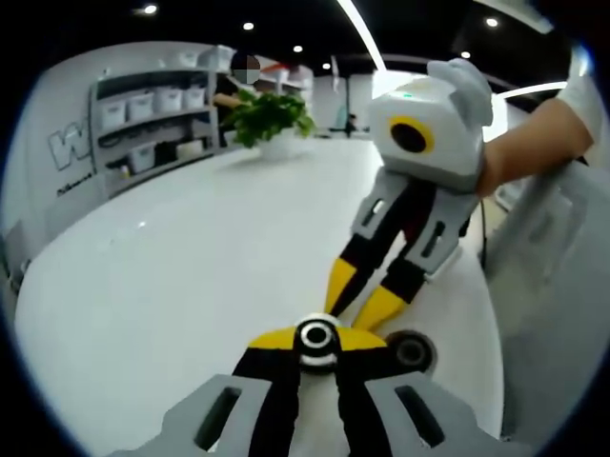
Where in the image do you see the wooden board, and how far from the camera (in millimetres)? There isn't a wooden board in this view.
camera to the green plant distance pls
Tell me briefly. Measured from the camera, the green plant is 611mm away.
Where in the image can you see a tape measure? I can't answer that: there isn't a tape measure in the photo.
